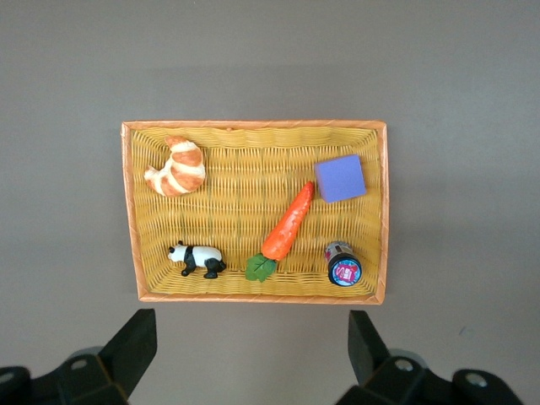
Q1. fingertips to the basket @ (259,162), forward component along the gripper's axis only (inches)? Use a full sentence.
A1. In the pointing direction, the distance still to close between the jaws and the basket @ (259,162) is 15.4 in.

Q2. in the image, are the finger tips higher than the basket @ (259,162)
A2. No.

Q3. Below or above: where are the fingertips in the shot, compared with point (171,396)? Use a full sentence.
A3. The fingertips appear above point (171,396) in the shot.

